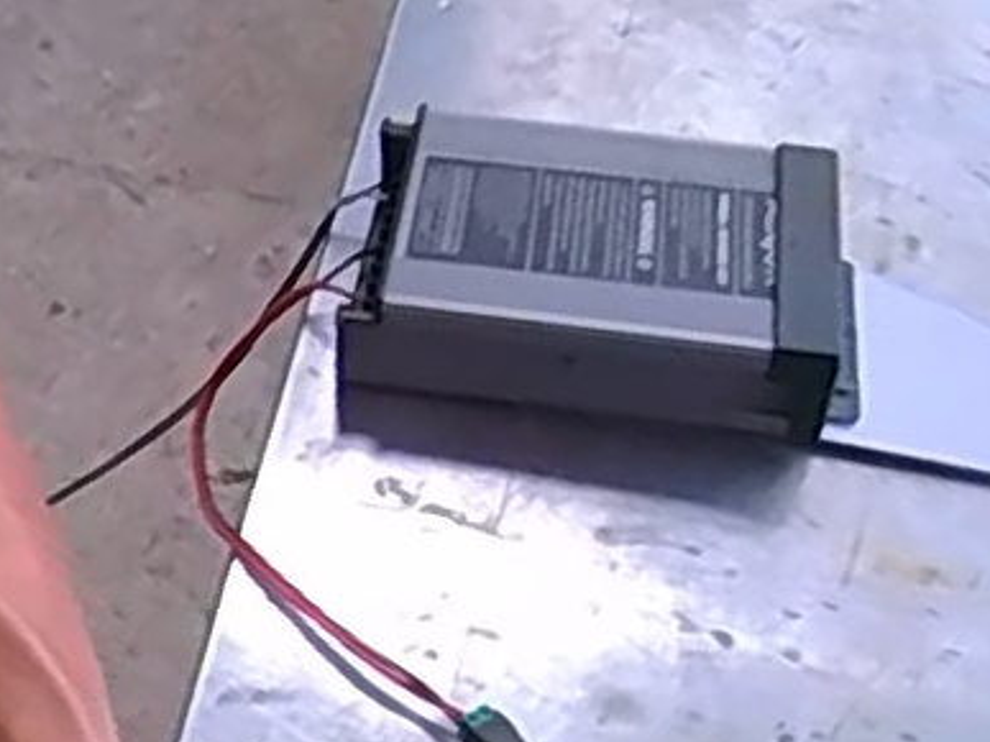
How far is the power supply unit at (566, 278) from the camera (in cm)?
59.8
